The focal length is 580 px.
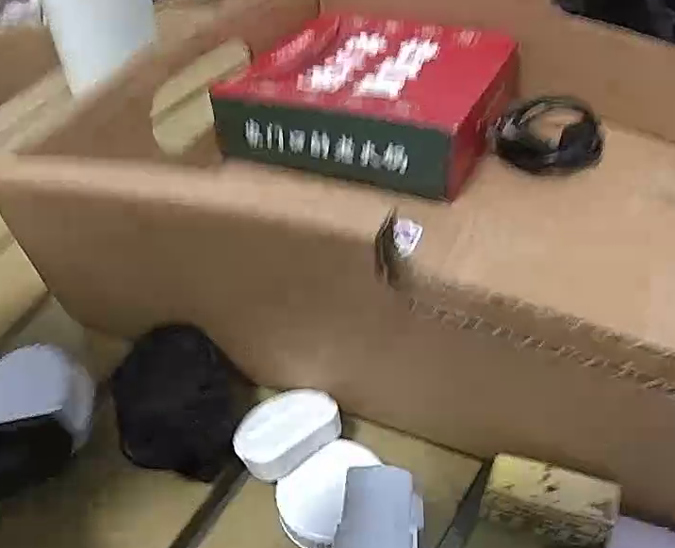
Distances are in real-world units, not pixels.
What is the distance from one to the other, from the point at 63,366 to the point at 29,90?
0.338m

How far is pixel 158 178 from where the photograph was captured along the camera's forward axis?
0.125m

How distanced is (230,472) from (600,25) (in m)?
0.248

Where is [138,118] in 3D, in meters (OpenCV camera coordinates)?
(-0.072, -0.061, 0.202)

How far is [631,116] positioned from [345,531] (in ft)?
0.806

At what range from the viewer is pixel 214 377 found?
0.453ft

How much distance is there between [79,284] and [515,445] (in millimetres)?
132

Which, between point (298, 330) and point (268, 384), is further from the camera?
point (268, 384)

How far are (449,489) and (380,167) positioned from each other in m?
0.123

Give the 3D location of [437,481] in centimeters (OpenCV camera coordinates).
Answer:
(2.6, 5.2, 13.9)

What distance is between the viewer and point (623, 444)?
0.108 metres

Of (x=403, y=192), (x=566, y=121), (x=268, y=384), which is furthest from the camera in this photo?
(x=566, y=121)

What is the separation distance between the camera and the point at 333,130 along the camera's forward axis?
215 mm

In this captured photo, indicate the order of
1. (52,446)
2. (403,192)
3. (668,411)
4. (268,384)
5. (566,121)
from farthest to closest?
(566,121), (403,192), (268,384), (52,446), (668,411)

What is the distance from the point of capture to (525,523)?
120 millimetres

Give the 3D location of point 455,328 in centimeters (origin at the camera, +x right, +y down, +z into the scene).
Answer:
(2.3, 1.0, 11.0)

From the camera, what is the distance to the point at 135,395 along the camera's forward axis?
0.454 feet

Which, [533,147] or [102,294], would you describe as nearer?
[102,294]

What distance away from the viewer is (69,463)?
153 millimetres

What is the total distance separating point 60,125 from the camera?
0.169 meters

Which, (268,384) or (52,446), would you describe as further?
(268,384)

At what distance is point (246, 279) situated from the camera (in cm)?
12.8

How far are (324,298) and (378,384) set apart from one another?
28 mm
